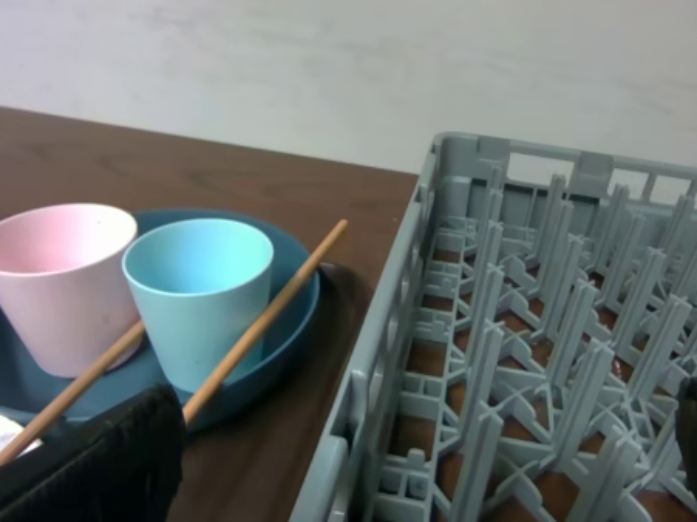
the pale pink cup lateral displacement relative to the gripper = 218 millimetres left
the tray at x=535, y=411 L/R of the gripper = right
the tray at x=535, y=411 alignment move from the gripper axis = 70 millimetres right, then 149 millimetres down
